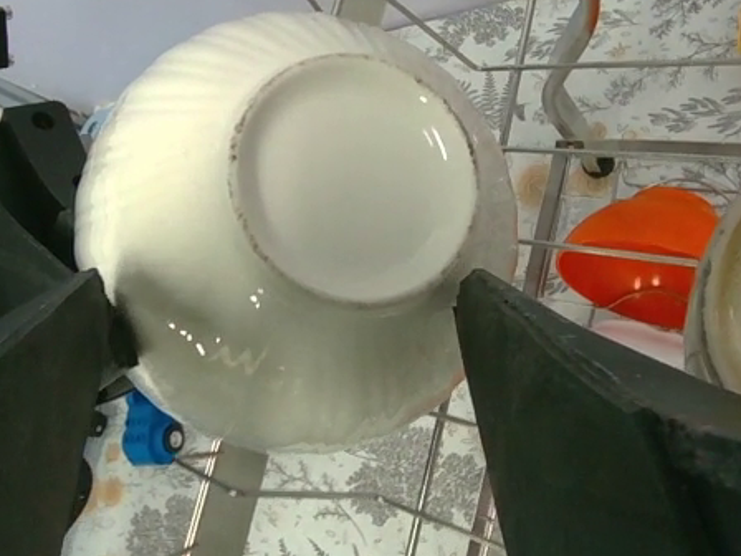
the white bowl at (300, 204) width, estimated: 92 mm
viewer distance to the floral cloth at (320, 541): 589 mm
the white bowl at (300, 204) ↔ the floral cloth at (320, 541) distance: 526 mm
